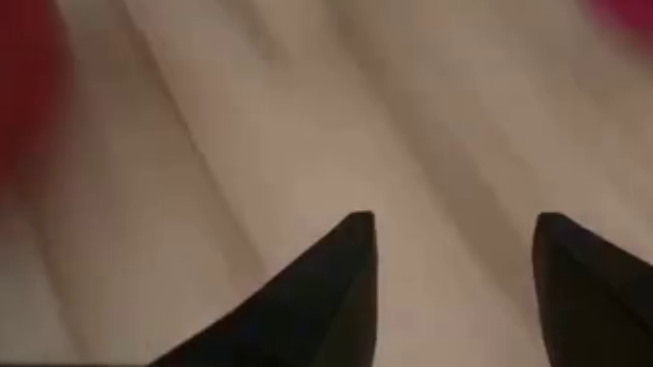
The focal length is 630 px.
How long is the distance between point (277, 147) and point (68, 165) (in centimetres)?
16.4

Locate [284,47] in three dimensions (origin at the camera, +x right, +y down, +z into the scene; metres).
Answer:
(-0.027, -0.092, 0.424)

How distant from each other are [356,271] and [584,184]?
0.281 metres

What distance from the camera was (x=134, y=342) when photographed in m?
0.412

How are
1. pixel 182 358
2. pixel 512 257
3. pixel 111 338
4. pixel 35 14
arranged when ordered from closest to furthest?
pixel 182 358 < pixel 512 257 < pixel 35 14 < pixel 111 338

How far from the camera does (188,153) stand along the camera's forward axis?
1.417ft

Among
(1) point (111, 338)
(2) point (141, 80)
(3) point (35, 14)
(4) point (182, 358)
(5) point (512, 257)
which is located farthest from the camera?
(2) point (141, 80)

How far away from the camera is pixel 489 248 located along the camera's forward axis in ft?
1.120

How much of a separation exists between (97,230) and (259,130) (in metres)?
0.132

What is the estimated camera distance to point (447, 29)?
1.254 feet

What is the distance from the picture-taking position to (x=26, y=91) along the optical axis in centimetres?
38.4

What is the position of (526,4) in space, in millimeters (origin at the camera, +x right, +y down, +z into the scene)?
(122, -109, 366)

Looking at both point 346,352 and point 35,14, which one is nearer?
point 346,352

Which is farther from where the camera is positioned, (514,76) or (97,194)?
(97,194)

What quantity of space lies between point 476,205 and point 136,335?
22.5 centimetres

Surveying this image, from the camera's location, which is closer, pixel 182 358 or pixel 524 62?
pixel 182 358

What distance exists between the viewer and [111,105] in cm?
46.8

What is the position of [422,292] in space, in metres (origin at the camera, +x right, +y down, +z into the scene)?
(0.054, 0.060, 0.350)

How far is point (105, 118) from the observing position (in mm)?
467

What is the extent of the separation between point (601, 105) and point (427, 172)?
10.5 cm

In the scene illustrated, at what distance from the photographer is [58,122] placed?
483 millimetres

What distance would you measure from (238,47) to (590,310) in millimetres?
388

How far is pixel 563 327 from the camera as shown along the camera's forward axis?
9.0 cm
